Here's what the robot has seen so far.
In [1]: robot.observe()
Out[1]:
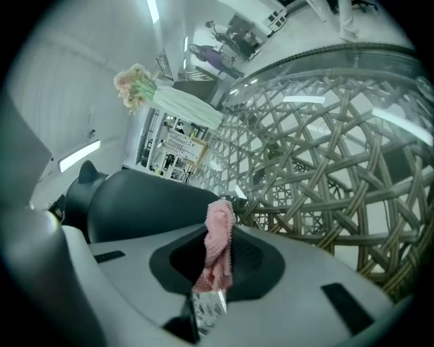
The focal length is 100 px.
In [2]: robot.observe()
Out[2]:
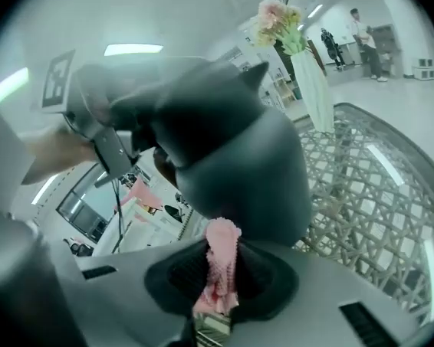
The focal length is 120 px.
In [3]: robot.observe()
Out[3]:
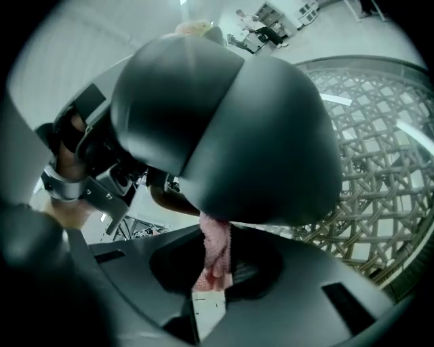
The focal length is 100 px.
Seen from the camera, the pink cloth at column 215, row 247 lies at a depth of 81 mm.
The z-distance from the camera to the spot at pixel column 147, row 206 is 4056 mm.
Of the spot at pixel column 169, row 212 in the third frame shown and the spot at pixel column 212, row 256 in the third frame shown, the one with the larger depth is the spot at pixel column 169, row 212 in the third frame shown.
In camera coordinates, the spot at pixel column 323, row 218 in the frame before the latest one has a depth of 134 mm.
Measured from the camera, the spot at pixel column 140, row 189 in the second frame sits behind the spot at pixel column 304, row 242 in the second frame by 1467 mm.
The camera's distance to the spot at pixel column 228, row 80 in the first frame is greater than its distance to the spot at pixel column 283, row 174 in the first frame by 2623 mm.
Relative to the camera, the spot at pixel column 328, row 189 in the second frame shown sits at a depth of 156 mm.
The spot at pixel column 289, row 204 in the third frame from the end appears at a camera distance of 91 mm.
